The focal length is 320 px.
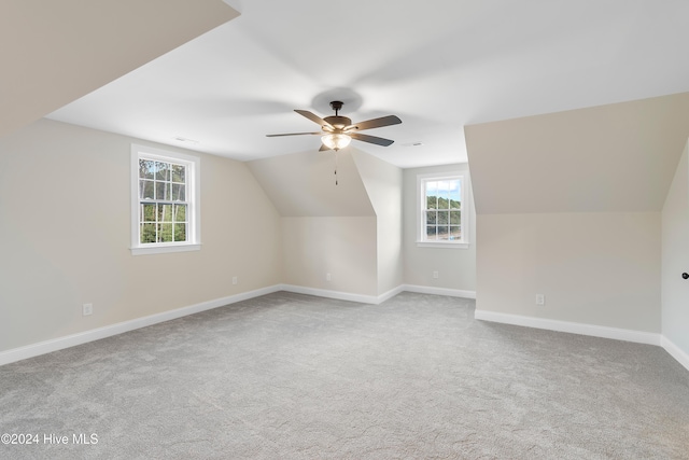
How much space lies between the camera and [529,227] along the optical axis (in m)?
4.02

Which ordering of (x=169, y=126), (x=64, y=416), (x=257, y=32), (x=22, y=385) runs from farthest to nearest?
(x=169, y=126), (x=22, y=385), (x=64, y=416), (x=257, y=32)

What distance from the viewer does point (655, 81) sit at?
235 centimetres

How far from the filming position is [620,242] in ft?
11.7

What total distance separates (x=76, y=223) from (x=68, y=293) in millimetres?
759

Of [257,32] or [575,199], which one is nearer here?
[257,32]

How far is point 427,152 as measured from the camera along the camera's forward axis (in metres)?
4.70

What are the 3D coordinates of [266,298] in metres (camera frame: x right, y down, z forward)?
(-1.36, 1.20, 5.52)

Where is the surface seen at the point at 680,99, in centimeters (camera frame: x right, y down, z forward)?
(276, -107, 259)

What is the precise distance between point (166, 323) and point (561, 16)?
490cm

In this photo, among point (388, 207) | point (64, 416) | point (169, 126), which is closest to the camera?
point (64, 416)

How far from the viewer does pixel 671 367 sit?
9.33 ft

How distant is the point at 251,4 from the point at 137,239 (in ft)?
11.4

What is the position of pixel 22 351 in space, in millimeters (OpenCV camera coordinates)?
(-3135, 1183, 3072)

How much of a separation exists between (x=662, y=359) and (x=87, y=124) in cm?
632

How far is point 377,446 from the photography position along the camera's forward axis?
188 cm

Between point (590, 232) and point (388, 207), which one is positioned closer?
point (590, 232)

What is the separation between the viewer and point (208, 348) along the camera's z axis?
11.0 feet

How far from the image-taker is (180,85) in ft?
8.16

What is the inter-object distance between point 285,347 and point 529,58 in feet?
10.8

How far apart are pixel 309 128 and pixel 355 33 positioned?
1.80 meters

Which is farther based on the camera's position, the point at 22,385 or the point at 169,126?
the point at 169,126

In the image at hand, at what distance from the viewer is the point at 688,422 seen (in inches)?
81.7
